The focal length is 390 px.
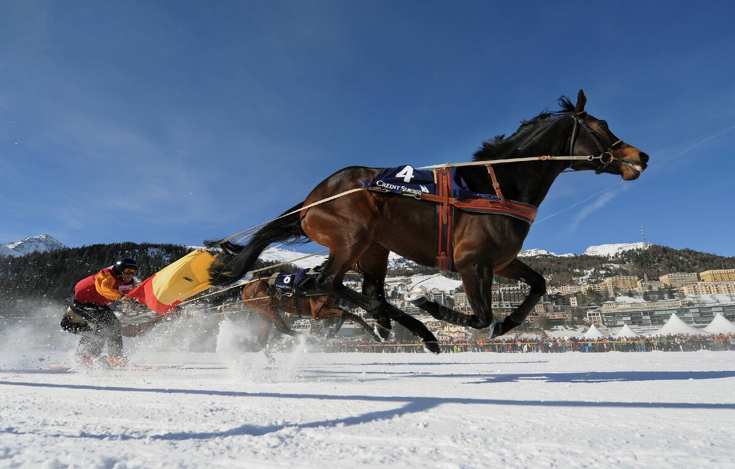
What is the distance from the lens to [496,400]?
3.02 m

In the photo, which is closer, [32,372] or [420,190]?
[420,190]

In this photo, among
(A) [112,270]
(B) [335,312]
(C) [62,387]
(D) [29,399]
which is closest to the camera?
(D) [29,399]

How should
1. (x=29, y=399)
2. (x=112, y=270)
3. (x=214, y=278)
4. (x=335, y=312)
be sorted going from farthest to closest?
(x=335, y=312), (x=112, y=270), (x=214, y=278), (x=29, y=399)

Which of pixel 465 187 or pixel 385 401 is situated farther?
pixel 465 187

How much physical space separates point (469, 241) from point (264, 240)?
8.38ft

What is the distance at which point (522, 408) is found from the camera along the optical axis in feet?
8.69

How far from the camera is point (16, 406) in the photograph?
2.58 m

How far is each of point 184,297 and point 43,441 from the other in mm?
4042

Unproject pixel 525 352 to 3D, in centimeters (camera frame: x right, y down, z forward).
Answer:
(978, 728, 2438)

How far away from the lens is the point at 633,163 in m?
4.21

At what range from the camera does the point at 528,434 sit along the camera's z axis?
1.91m

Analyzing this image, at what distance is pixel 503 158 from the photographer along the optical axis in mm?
4445

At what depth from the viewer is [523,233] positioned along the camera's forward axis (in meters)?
4.00

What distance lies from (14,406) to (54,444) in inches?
54.2

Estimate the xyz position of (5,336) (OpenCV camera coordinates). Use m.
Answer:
(-13.02, 3.67, 14.20)

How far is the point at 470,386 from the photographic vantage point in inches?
163

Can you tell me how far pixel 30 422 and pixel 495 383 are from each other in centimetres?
405

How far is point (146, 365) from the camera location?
30.2 ft

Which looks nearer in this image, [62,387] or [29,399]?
[29,399]

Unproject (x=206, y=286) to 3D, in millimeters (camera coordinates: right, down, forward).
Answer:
(-2252, 734, 5527)

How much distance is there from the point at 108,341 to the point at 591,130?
848 centimetres
